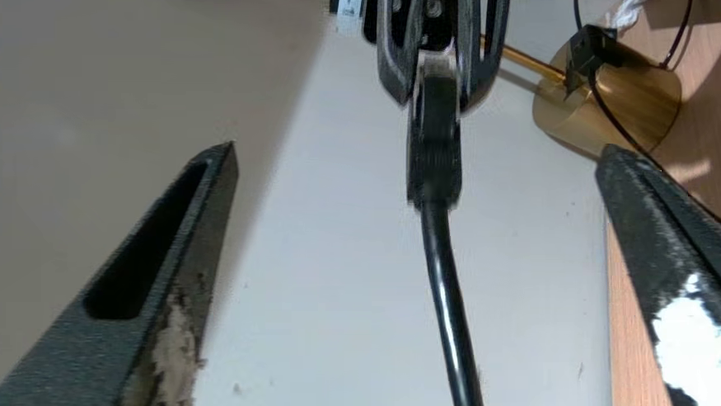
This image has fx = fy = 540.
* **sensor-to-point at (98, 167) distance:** 0.402 m
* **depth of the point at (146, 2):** 0.472 m
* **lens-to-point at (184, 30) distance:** 0.477 m
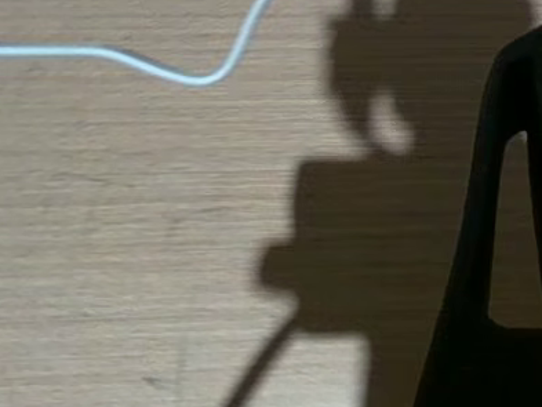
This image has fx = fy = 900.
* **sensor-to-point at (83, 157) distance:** 0.322 m
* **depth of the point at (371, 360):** 0.288 m
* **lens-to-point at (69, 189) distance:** 0.321 m
